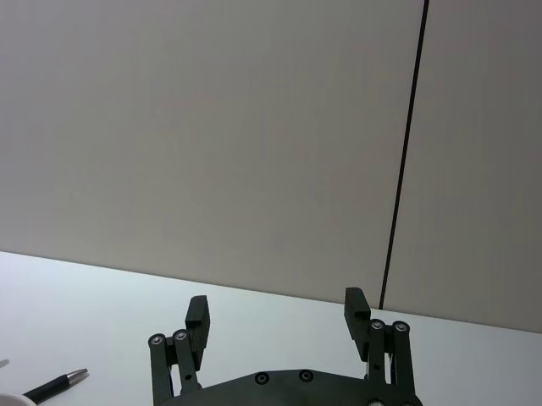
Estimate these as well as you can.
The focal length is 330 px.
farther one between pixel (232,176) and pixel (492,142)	pixel (232,176)
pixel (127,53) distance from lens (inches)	15.0
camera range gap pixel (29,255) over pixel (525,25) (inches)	9.6
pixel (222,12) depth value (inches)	13.3
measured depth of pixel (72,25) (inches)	15.1
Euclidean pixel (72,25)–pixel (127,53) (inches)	3.0
